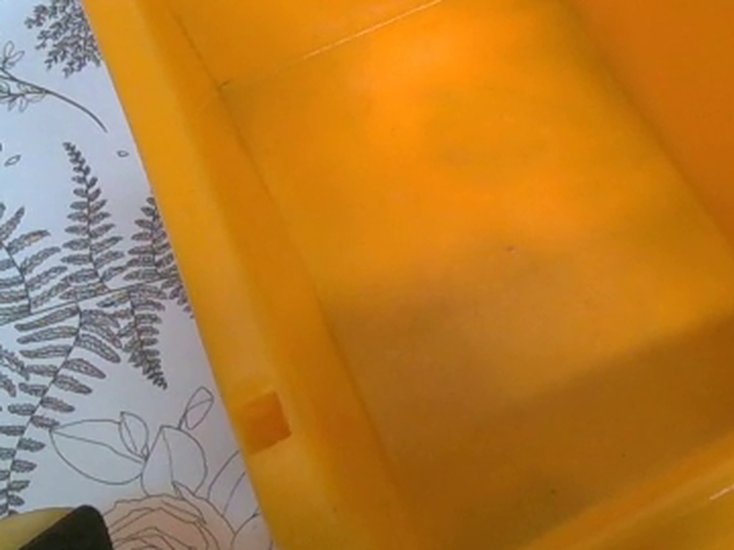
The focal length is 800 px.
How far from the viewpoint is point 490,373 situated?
18.9cm

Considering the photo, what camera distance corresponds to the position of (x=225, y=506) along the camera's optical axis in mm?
191

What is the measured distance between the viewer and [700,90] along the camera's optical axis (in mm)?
169

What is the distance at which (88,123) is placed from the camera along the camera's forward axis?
0.237 metres

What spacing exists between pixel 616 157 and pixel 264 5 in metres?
0.101

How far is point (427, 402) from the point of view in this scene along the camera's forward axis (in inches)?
7.44

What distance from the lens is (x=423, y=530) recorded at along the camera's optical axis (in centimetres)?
17.9

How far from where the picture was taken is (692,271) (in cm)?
18.8

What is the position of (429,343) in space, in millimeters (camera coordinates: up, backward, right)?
(-17, -194, 15)

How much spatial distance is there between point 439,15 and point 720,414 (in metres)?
0.134

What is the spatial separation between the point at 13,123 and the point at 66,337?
0.070 m

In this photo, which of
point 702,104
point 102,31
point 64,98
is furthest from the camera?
point 64,98

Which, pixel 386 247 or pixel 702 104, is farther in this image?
pixel 386 247

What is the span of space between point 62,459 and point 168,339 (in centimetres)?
3.7

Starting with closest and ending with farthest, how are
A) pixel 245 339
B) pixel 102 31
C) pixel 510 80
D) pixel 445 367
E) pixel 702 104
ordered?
pixel 245 339, pixel 102 31, pixel 702 104, pixel 445 367, pixel 510 80

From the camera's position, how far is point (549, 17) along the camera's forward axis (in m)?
0.220

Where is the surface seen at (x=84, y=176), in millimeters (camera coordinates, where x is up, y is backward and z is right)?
(27, -230, -77)

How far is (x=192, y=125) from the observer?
14.0 centimetres

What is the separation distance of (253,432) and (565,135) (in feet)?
0.422

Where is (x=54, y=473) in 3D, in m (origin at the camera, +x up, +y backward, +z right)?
(-0.047, -0.201, -0.073)

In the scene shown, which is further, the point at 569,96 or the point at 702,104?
the point at 569,96

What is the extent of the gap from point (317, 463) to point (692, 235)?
0.122 meters

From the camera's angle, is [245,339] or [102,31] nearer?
[245,339]
